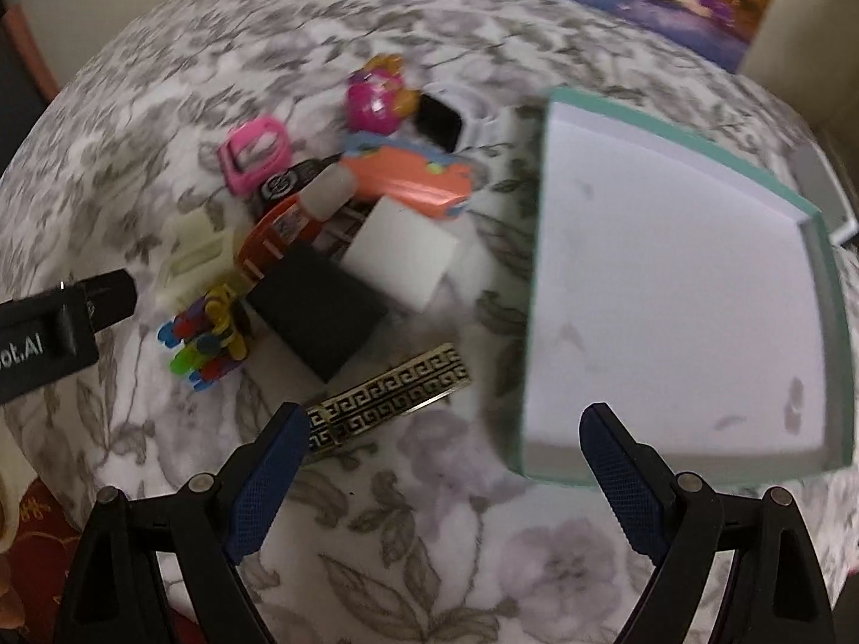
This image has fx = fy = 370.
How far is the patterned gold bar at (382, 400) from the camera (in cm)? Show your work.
Physical size ≈ 1.9 cm
Opposite edges: (371, 378), (391, 418)
Size in pixels = √((391 − 371)² + (418 − 378)²) = 45 px
Distance = focal length × physical size / size in pixels = 370 × 1.9 / 45 = 15.6 cm
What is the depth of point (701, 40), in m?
0.289
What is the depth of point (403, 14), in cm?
26.1
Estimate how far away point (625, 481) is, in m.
0.076
